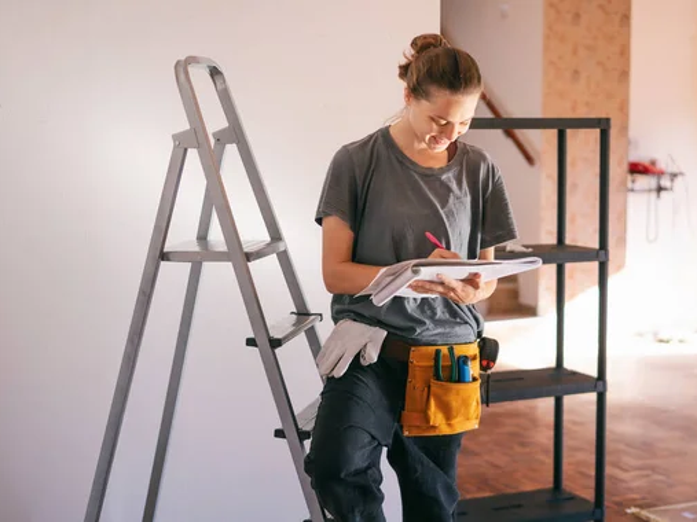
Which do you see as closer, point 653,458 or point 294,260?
point 294,260

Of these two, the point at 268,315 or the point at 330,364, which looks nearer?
the point at 330,364

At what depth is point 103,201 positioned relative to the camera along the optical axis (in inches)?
113

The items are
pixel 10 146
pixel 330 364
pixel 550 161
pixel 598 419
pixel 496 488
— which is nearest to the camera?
pixel 330 364

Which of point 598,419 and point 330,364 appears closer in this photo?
point 330,364

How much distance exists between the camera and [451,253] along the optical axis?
2.08 metres

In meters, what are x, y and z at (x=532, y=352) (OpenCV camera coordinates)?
(1.32, 0.66, 6.85)

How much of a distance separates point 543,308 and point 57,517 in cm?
551

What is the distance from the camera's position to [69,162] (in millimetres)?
2840

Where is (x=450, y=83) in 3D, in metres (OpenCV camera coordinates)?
(0.22, -0.38, 2.05)

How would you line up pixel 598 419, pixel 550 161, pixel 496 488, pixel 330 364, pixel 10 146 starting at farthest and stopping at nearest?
pixel 550 161, pixel 496 488, pixel 598 419, pixel 10 146, pixel 330 364

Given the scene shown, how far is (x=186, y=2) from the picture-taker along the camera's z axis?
288 cm

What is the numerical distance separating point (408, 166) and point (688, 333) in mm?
6363

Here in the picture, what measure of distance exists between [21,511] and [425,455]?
4.53ft

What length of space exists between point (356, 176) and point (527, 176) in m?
5.96

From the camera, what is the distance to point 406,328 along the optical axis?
7.20ft

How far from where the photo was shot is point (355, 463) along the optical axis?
2057mm

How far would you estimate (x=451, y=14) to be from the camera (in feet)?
28.1

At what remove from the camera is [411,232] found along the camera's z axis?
218cm

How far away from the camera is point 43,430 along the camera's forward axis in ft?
9.58

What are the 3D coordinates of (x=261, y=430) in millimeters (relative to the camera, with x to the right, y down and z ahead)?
(-284, 556, 3125)

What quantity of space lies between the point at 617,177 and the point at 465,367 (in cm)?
597

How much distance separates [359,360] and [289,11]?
51.6 inches
